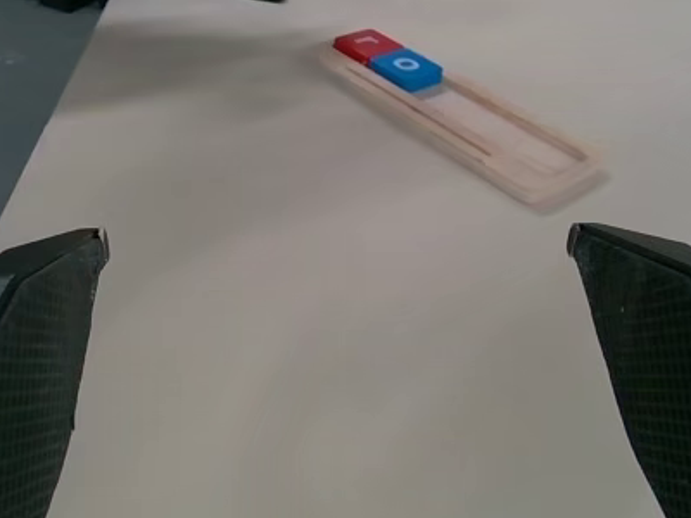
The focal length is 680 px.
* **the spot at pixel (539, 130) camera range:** 372 mm
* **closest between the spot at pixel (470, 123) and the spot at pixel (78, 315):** The spot at pixel (78, 315)
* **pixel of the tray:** (522, 151)
